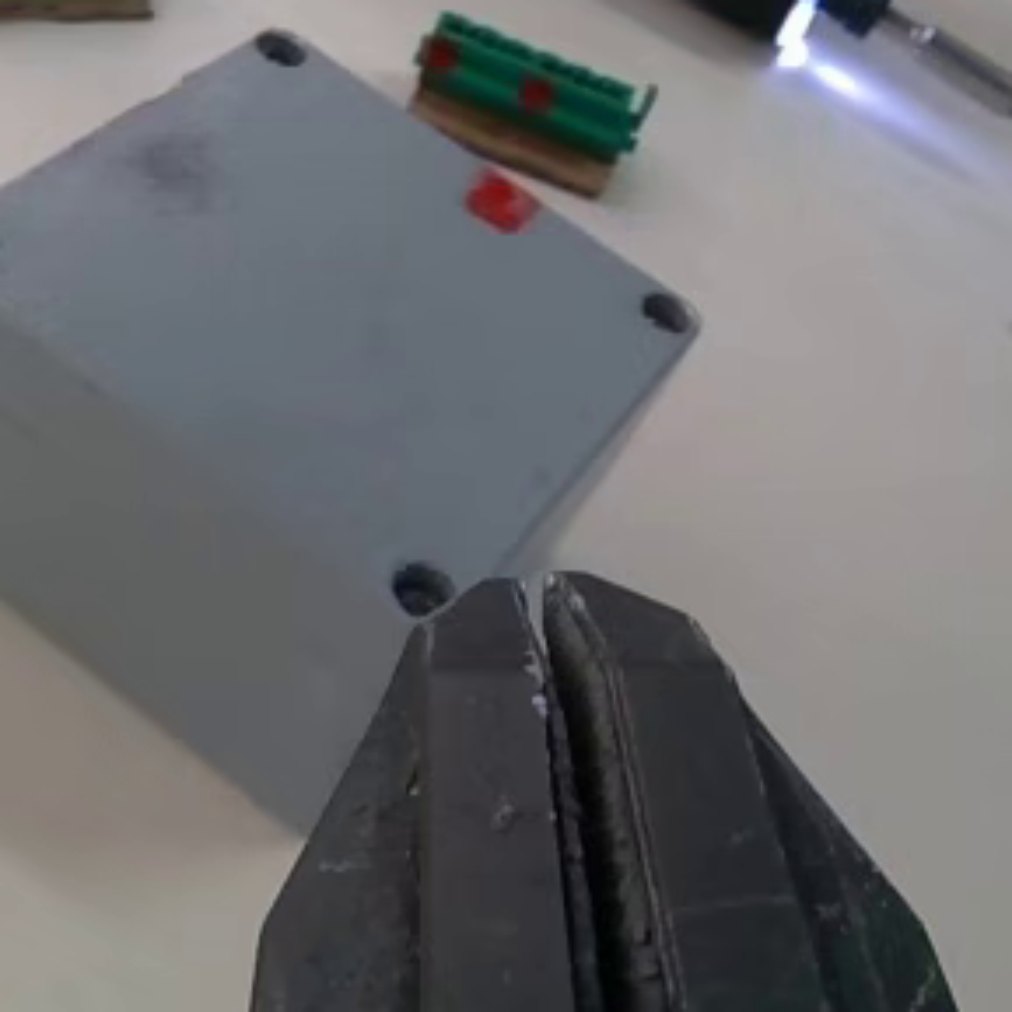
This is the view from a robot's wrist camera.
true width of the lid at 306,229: 7.7 cm
